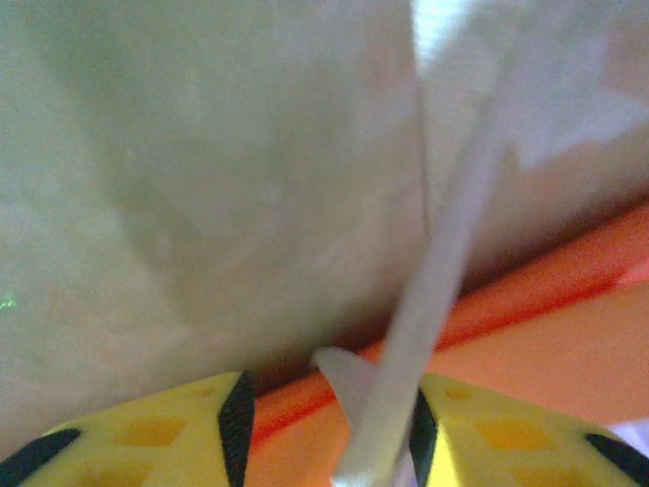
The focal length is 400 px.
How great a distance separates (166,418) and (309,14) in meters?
0.072

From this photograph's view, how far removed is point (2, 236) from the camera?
0.065 meters

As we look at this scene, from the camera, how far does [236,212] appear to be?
3.29 inches

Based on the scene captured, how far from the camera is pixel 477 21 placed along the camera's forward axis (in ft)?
0.244

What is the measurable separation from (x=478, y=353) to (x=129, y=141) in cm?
10.8

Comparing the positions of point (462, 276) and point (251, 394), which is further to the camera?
point (462, 276)

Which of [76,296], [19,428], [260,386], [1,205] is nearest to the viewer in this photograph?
[1,205]

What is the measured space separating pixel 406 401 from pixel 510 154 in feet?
0.244

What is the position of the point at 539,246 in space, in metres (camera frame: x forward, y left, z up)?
(0.176, -0.096, -0.001)

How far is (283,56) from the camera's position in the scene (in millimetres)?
63

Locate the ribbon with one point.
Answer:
(446, 274)

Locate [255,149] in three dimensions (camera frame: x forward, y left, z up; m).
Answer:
(0.074, 0.013, 0.017)

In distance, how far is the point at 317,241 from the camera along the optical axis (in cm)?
10.3

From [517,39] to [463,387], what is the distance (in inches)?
2.86

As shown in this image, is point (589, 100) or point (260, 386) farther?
point (260, 386)

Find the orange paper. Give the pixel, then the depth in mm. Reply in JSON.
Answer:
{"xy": [527, 355], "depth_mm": 118}

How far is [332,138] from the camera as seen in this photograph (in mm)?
80

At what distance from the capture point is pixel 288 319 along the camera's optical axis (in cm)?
12.7

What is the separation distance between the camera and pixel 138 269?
0.083m
